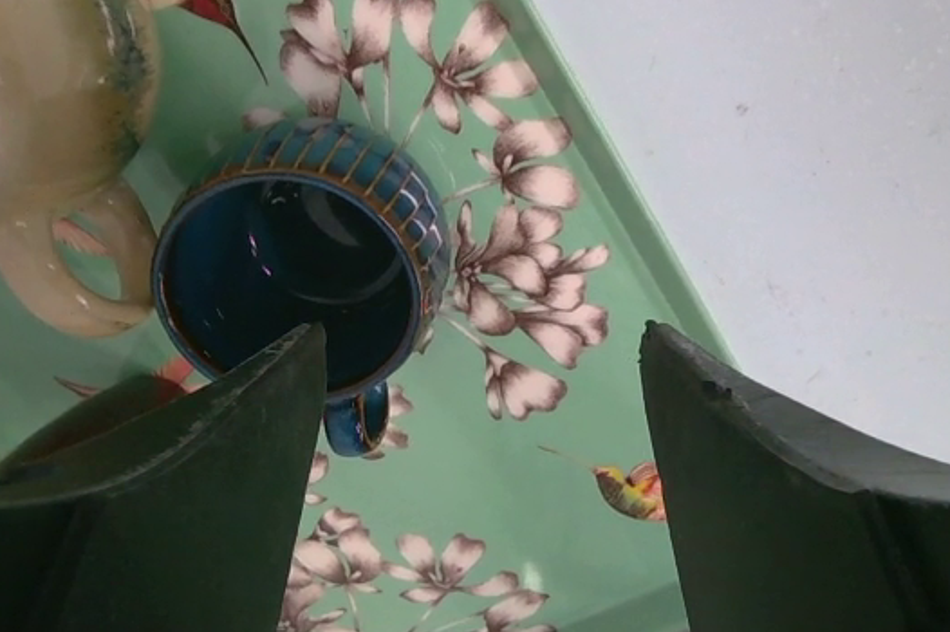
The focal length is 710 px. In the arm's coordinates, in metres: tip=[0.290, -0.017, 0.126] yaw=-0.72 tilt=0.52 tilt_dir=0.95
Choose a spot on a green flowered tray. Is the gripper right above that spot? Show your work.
Green flowered tray: pixel (495, 548)
Spot straight below the gripper: (504, 195)
Gap right in the image ≈ -0.005 m
Gap up in the image ≈ -0.165 m
Image right, in the arm's axes = (cos(yaw), sin(yaw)) = (cos(-0.72), sin(-0.72)) = (0.752, -0.659)
Image up, in the arm's axes = (-sin(yaw), cos(yaw)) = (0.659, 0.752)
Move = gap right * image right + gap up * image up = -0.005 * (0.752, -0.659) + (-0.165) * (0.659, 0.752) = (-0.112, -0.121) m
New position = tip + move = (0.290, -0.017) + (-0.112, -0.121) = (0.178, -0.138) m
Distance to move = sqrt((-0.112)^2 + (-0.121)^2) = 0.165 m
Lined up (within 0.02 m)? 0.165 >= 0.02, so no
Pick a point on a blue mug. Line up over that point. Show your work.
Blue mug: pixel (311, 223)
Spot straight below the gripper: (504, 195)
Gap right in the image ≈ -0.070 m
Gap up in the image ≈ -0.010 m
Image right, in the arm's axes = (cos(yaw), sin(yaw)) = (cos(-0.72), sin(-0.72)) = (0.752, -0.659)
Image up, in the arm's axes = (-sin(yaw), cos(yaw)) = (0.659, 0.752)
Move = gap right * image right + gap up * image up = -0.070 * (0.752, -0.659) + (-0.010) * (0.659, 0.752) = (-0.059, 0.039) m
New position = tip + move = (0.290, -0.017) + (-0.059, 0.039) = (0.231, 0.022) m
Distance to move = sqrt((-0.059)^2 + 0.039^2) = 0.071 m
Lined up before moving (within 0.02 m)? 0.071 >= 0.02, so no
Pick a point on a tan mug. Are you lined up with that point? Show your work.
Tan mug: pixel (35, 51)
Spot straight below the gripper: (504, 195)
Gap right in the image ≈ -0.105 m
Gap up in the image ≈ 0.057 m
Image right, in the arm's axes = (cos(yaw), sin(yaw)) = (cos(-0.72), sin(-0.72)) = (0.752, -0.659)
Image up, in the arm's axes = (-sin(yaw), cos(yaw)) = (0.659, 0.752)
Move = gap right * image right + gap up * image up = -0.105 * (0.752, -0.659) + 0.057 * (0.659, 0.752) = (-0.041, 0.112) m
New position = tip + move = (0.290, -0.017) + (-0.041, 0.112) = (0.249, 0.095) m
Distance to move = sqrt((-0.041)^2 + 0.112^2) = 0.119 m
Lined up (within 0.02 m)? 0.119 >= 0.02, so no
